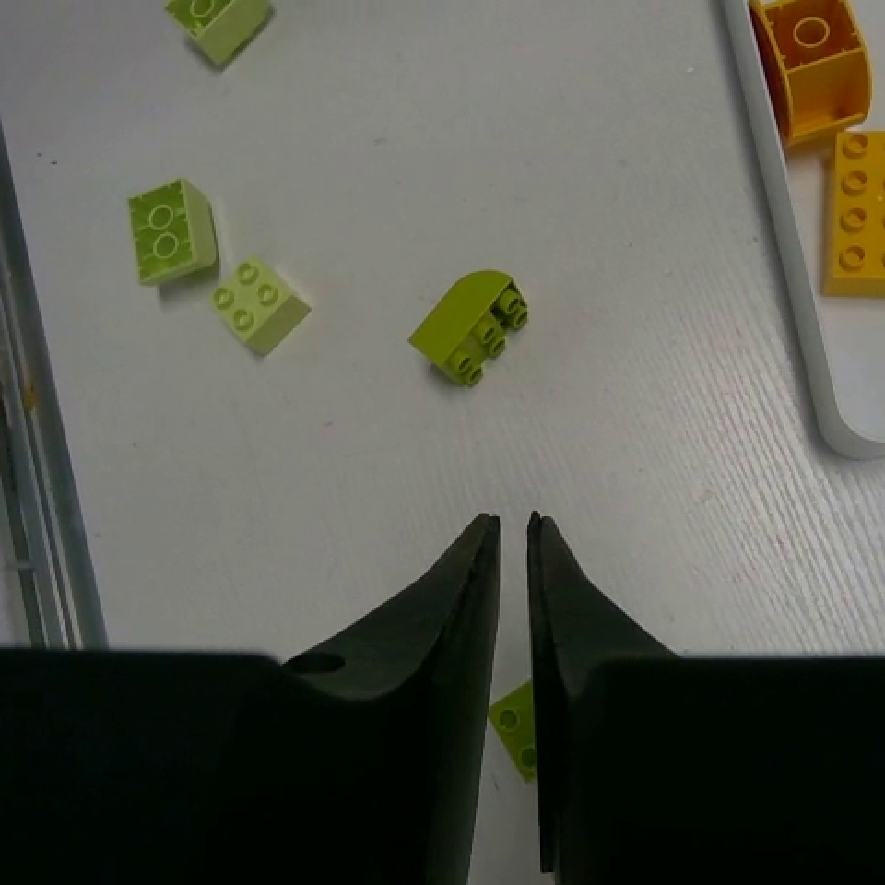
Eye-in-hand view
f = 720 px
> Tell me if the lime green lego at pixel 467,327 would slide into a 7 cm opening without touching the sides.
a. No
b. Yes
b. Yes
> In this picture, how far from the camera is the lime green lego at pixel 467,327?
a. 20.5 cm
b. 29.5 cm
b. 29.5 cm
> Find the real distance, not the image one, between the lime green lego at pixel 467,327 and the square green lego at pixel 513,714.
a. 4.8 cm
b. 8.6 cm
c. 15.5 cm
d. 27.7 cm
c. 15.5 cm
